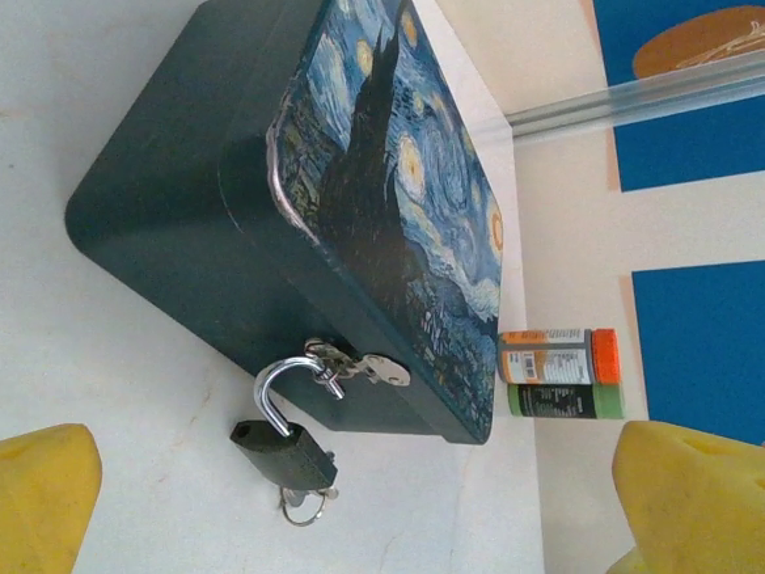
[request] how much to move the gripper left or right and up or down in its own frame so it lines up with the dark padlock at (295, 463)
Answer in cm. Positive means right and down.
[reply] [-2.1, 7.5]
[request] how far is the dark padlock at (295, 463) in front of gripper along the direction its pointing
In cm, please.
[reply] 6.2
